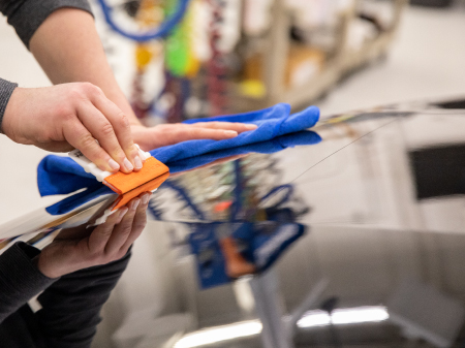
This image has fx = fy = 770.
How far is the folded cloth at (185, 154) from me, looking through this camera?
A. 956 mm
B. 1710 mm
A.
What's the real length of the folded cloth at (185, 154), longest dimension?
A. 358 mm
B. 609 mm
A.
